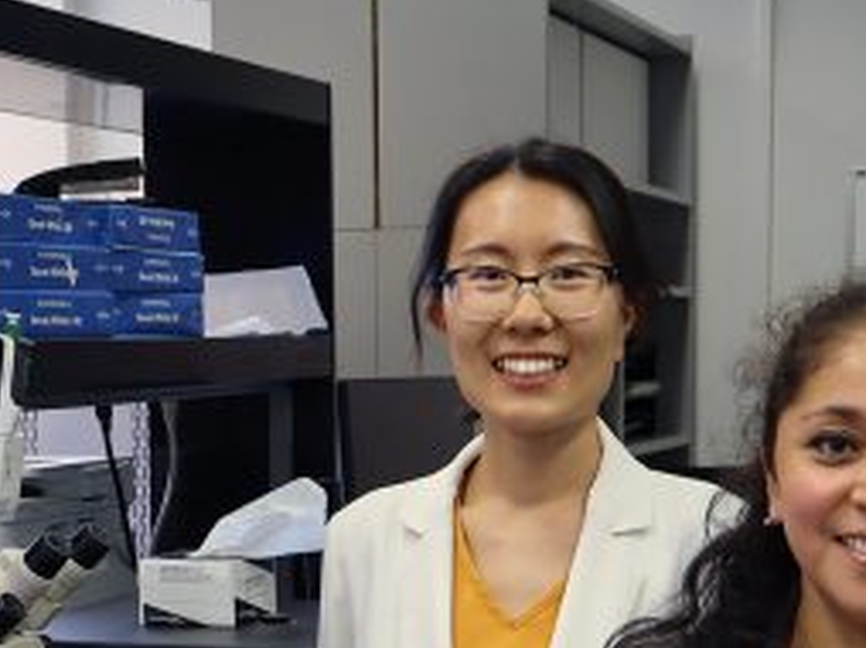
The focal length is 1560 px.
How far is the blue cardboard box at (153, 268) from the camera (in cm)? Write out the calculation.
Edge pixels: (104, 266), (203, 266)
Actual span ≈ 11.8 cm
Span in the image = 203 - 104 = 99 px
Distance = focal length * actual span / span in the image = 1560 * 11.8 / 99 = 185.9 cm
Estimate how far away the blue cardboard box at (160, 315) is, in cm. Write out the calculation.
Edge pixels: (117, 314), (203, 314)
Actual span ≈ 10.4 cm
Span in the image = 203 - 117 = 86 px
Distance = focal length * actual span / span in the image = 1560 * 10.4 / 86 = 188.7 cm
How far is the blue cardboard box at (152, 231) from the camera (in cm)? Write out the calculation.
Edge pixels: (103, 223), (200, 232)
Actual span ≈ 11.7 cm
Span in the image = sqrt((200 - 103)^2 + (232 - 223)^2) = 97 px
Distance = focal length * actual span / span in the image = 1560 * 11.7 / 97 = 188.2 cm
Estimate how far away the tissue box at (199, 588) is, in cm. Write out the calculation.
Edge pixels: (137, 592), (278, 592)
Actual span ≈ 16.5 cm
Span in the image = 278 - 137 = 141 px
Distance = focal length * actual span / span in the image = 1560 * 16.5 / 141 = 182.6 cm
